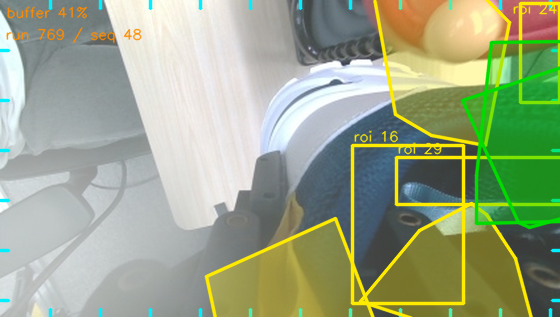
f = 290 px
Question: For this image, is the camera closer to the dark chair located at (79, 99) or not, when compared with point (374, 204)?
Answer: no

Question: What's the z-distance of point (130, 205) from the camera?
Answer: 117.6 cm

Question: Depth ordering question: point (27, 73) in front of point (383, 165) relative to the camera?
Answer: no

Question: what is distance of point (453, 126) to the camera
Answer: 7.3 cm

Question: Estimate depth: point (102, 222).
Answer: 117.8 cm

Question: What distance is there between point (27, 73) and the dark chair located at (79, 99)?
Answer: 8.4 cm

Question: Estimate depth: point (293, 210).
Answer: 8.3 cm

